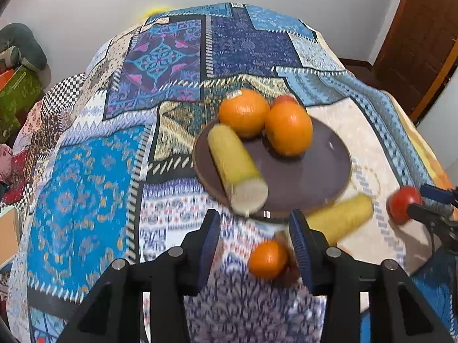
If the red tomato at (407, 195) were nudged slightly leftward in the image, would it get farther sideways from the small orange at (288, 123)?
Answer: no
If the image were flipped top to bottom before planning, on which side, left or right, would the dark plate at (310, 181) appear?
Answer: right
